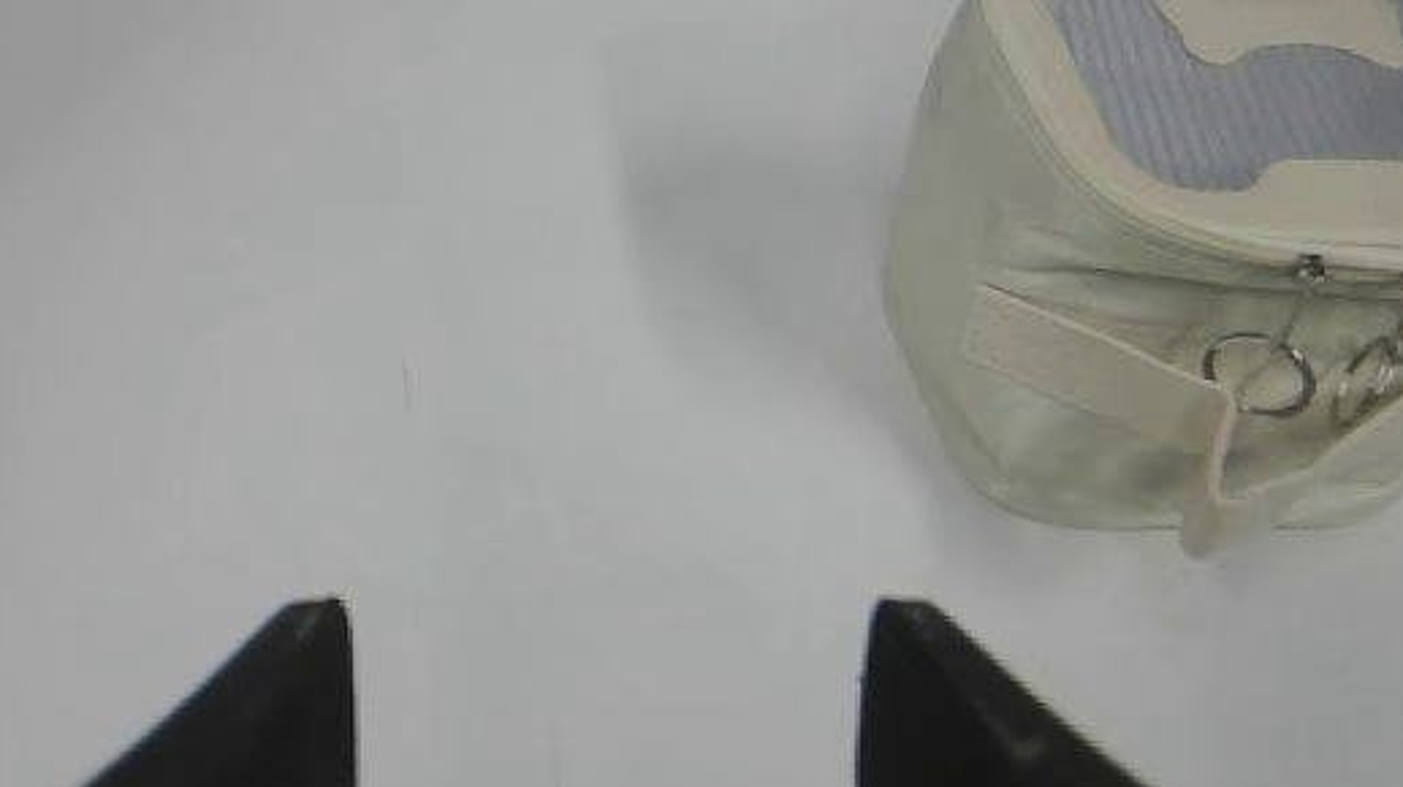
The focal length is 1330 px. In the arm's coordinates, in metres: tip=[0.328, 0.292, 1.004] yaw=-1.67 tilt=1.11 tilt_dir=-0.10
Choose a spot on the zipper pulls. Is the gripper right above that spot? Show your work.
Zipper pulls: pixel (1309, 373)
Spot straight below the gripper: below the image
Offset right in the image ≈ 0.199 m
Offset up in the image ≈ 0.190 m
Image right, in the arm's axes = (cos(yaw), sin(yaw)) = (cos(-1.67), sin(-1.67)) = (-0.099, -0.995)
Image up, in the arm's axes = (-sin(yaw), cos(yaw)) = (0.995, -0.099)
Move = offset right × image right + offset up × image up = 0.199 × (-0.099, -0.995) + 0.190 × (0.995, -0.099) = (0.169, -0.217) m
New position = tip + move = (0.328, 0.292) + (0.169, -0.217) = (0.497, 0.075) m
Distance to move = √(0.169² + (-0.217)²) = 0.275 m
Lined up (within 0.02 m)? 0.275 ≥ 0.02, so no
